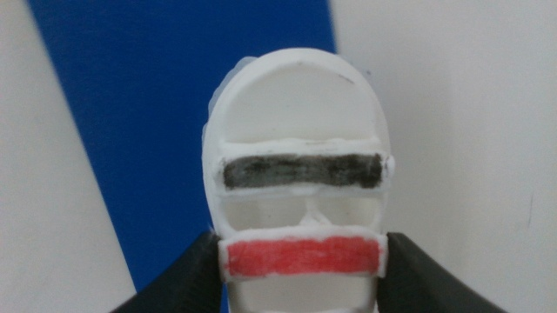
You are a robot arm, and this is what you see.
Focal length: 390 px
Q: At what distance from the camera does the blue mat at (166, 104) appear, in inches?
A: 6.1 inches.
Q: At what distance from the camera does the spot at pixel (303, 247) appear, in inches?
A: 3.8 inches.
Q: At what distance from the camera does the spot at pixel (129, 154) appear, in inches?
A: 6.2 inches.
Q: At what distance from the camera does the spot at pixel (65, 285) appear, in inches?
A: 6.8 inches.
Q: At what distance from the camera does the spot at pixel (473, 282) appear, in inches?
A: 7.9 inches.
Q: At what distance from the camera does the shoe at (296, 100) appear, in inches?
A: 4.3 inches.
